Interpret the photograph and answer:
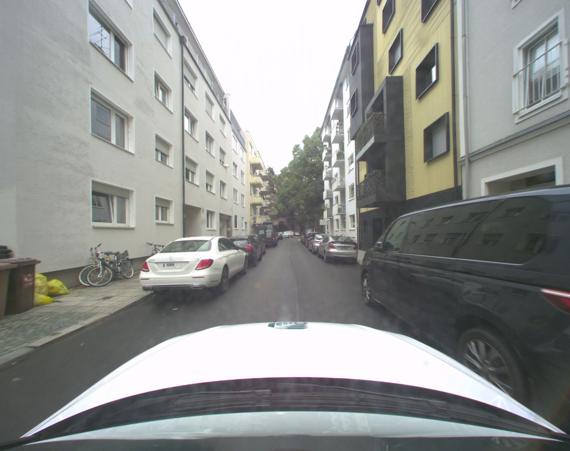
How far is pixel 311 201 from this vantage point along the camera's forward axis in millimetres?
44908

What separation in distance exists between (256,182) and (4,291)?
3101cm

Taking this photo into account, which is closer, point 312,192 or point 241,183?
point 241,183

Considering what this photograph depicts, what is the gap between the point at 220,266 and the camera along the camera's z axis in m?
5.87

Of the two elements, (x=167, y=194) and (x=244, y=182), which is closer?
(x=167, y=194)

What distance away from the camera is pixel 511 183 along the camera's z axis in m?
7.43

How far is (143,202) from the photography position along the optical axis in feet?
32.6

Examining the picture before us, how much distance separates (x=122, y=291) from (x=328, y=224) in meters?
32.8

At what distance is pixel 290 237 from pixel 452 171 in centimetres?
4693

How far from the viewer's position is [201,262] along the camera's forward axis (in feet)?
17.9

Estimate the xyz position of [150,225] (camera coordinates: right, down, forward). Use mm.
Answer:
(-5800, 0, 10390)

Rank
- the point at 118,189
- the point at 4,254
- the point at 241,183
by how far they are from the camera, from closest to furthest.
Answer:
the point at 4,254 → the point at 118,189 → the point at 241,183

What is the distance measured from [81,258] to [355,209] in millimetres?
18541

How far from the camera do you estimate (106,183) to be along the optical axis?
8.01m

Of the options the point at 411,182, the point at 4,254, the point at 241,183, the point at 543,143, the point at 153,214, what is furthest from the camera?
the point at 241,183

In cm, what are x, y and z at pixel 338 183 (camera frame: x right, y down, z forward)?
(606, -468, 2762)

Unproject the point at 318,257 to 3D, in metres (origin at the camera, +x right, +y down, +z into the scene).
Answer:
(2.15, 2.02, 15.48)

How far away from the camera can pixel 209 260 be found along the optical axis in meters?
5.60

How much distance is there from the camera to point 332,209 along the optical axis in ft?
102

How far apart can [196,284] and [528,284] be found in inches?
201

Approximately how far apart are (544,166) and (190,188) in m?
14.6

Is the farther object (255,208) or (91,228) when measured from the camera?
(255,208)

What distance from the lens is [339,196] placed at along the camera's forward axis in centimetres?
2705
